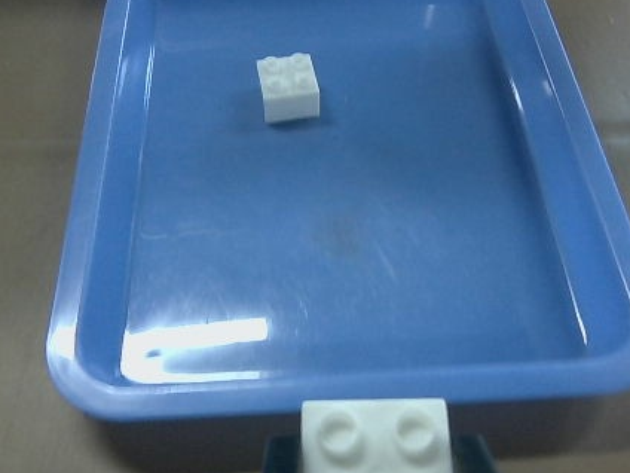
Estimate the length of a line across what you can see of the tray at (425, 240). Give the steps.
Physical span: about 26.1 cm
Edge pixels: (76, 178), (600, 149)
Span in pixels = sqrt((600 - 76)^2 + (178 - 149)^2) = 525 px
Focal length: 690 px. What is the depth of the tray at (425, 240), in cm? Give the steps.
Distance from the camera = focal length * physical span / span in pixels = 690 * 26.1 / 525 = 34.3 cm
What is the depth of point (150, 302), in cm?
33.2
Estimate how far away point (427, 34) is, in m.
0.447
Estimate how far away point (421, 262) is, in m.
0.347
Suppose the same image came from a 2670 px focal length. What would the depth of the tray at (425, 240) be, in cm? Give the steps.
Distance from the camera = focal length * physical span / span in pixels = 2670 * 26.1 / 525 = 132.7 cm
